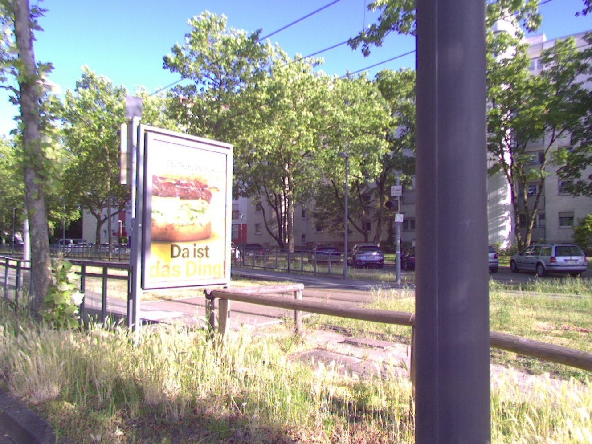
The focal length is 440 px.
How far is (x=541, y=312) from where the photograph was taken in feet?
28.4

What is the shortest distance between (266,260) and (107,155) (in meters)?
17.7

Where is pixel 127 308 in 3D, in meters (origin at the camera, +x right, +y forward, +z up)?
(-3.45, 8.99, -1.73)

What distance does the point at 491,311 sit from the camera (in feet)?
29.1

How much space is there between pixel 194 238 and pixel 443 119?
438 centimetres

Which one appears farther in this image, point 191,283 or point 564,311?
point 564,311

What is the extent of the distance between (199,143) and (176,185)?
670mm

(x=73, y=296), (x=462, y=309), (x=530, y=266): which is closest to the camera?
(x=73, y=296)

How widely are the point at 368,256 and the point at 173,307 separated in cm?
1777

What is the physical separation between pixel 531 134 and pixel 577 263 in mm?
12664

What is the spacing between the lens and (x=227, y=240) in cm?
618

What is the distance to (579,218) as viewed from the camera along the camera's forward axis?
116 ft

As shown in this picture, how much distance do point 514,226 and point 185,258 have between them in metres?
39.1

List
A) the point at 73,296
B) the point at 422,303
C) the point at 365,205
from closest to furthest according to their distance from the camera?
the point at 73,296 → the point at 422,303 → the point at 365,205

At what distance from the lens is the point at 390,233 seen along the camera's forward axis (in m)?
45.4

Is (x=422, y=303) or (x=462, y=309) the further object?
(x=422, y=303)

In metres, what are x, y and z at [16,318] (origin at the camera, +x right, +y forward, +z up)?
(-4.44, 6.95, -1.49)

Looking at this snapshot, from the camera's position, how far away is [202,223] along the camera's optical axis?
5927mm

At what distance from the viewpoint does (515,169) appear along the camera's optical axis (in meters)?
33.1

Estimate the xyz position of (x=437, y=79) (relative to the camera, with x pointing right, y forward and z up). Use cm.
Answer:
(62, 200, 62)

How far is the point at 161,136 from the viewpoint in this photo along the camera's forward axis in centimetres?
547

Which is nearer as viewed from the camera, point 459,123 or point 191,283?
point 459,123

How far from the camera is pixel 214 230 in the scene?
608 centimetres
